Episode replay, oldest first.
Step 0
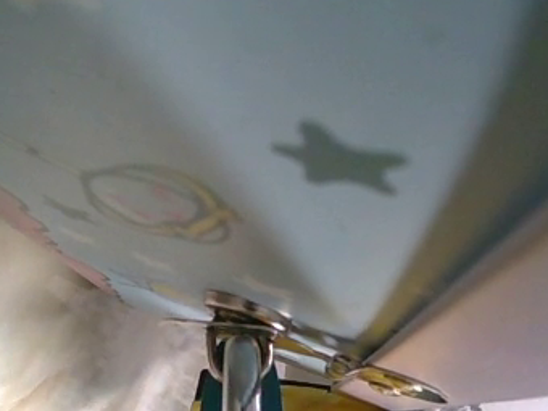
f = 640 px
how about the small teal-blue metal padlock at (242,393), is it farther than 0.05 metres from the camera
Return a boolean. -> true
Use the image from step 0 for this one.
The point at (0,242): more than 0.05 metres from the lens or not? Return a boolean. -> true
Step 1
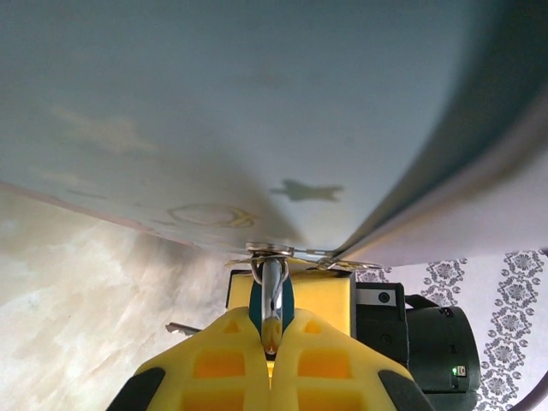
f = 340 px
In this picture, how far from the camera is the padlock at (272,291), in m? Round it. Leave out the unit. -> 0.09
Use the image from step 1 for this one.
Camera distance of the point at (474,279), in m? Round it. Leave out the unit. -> 0.65
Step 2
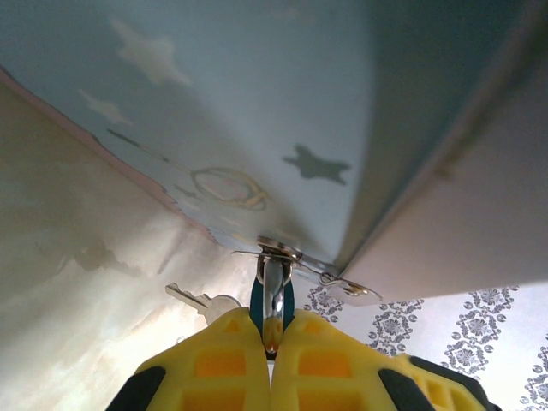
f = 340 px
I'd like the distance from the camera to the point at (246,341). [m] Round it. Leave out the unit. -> 0.07
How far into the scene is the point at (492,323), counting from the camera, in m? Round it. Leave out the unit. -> 0.59
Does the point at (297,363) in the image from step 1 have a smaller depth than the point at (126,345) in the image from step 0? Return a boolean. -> true
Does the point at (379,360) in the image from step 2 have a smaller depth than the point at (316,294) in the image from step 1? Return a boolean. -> true
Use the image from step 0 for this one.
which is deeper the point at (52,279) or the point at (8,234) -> point at (52,279)
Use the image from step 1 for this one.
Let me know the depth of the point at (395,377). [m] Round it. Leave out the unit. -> 0.06
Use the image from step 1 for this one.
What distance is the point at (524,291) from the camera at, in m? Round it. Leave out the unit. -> 0.64
